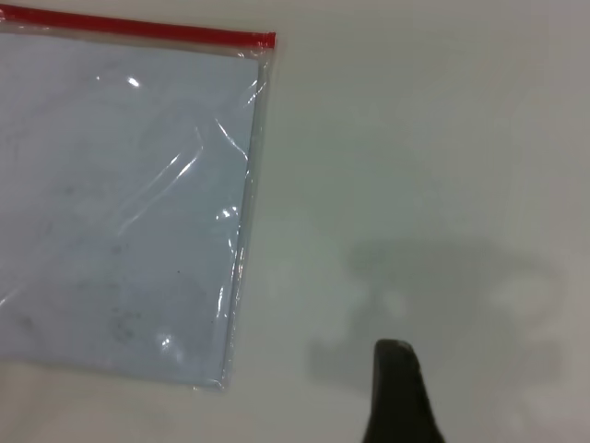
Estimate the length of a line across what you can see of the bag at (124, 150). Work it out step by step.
Real size ≈ 23.6 cm
Endpoints: (101, 370), (138, 21)
Size in the image = sqrt((138 - 101)^2 + (370 - 21)^2) = 351 px
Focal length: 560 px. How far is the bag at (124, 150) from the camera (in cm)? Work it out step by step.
Distance from the camera = focal length * real size / size in the image = 560 * 23.6 / 351 = 37.7 cm
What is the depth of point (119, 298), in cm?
37.2
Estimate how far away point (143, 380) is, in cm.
36.7
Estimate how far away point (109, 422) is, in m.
0.365
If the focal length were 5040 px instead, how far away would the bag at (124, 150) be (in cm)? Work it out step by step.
Distance from the camera = focal length * real size / size in the image = 5040 * 23.6 / 351 = 338.9 cm
